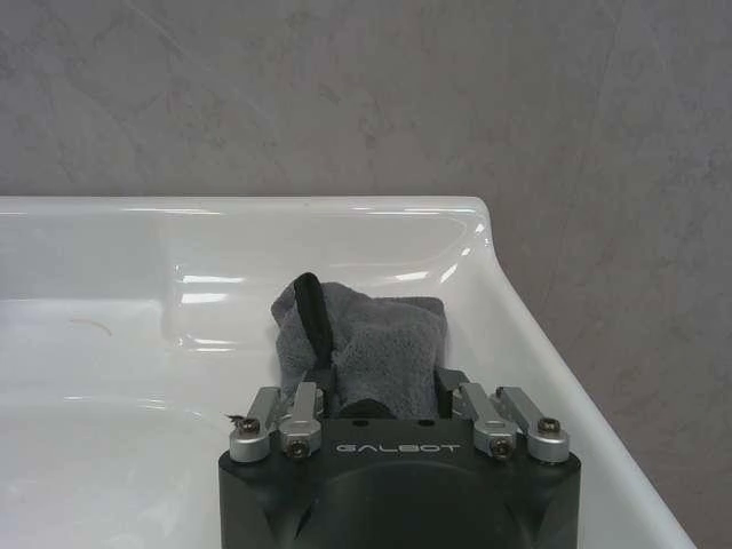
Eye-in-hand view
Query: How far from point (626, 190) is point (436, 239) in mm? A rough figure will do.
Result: That's roughly 160 millimetres.
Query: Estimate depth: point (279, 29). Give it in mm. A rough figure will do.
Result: Approximately 261 millimetres.
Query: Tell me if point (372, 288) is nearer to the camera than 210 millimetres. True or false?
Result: false
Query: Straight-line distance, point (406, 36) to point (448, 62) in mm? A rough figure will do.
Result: Around 31 millimetres.
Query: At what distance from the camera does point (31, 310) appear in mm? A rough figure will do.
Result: It's about 301 millimetres away.
